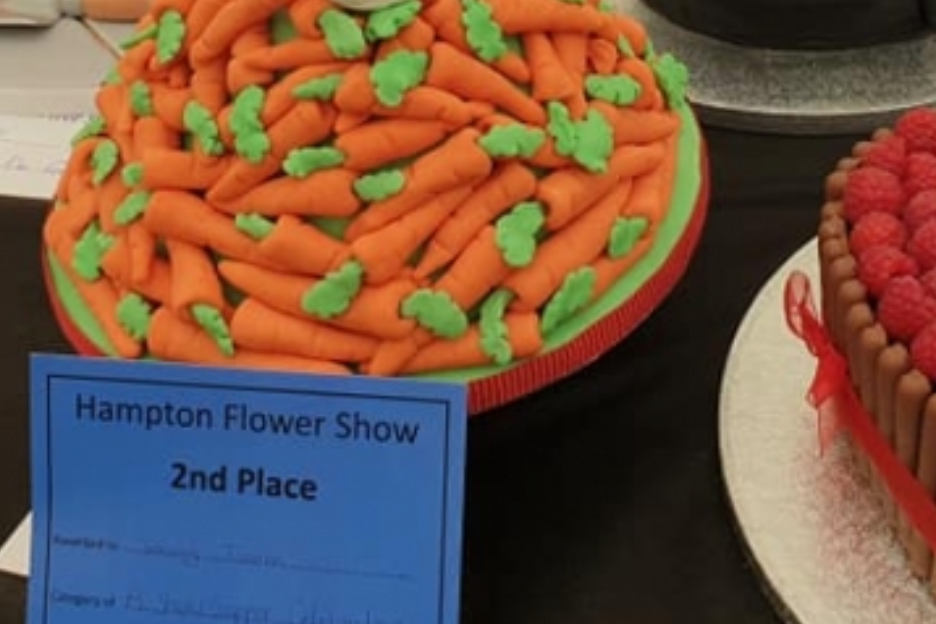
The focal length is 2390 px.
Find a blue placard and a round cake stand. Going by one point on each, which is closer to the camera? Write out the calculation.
Blue placard: at (250, 530), depth ≈ 84.4 cm
Round cake stand: at (892, 72), depth ≈ 116.7 cm
Depths: 84.4 < 116.7
Answer: blue placard
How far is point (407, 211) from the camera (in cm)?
89.1
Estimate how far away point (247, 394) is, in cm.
83.6
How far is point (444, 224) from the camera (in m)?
0.90
